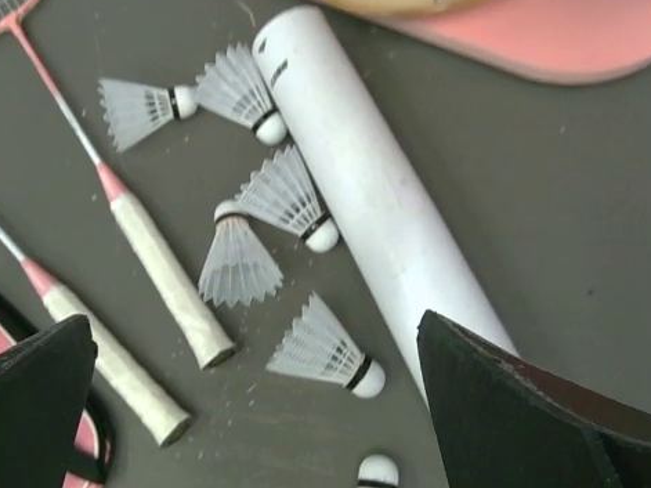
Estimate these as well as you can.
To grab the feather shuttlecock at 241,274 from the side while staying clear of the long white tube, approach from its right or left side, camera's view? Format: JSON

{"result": "left"}

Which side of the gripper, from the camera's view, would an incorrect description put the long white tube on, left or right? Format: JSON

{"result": "left"}

